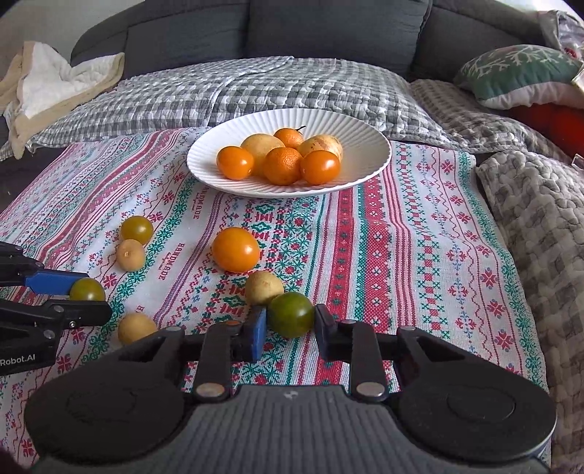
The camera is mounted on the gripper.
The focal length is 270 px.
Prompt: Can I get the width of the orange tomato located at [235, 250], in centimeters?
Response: 3.6 cm

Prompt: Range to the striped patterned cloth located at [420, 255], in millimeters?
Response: 195 mm

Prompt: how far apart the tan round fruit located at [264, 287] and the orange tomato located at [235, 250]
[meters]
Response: 0.039 m

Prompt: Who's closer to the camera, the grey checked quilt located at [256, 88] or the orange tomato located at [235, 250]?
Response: the orange tomato

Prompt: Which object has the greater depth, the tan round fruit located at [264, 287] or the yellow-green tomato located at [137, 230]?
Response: the yellow-green tomato

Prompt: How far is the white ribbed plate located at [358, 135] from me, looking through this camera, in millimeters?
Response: 296 mm

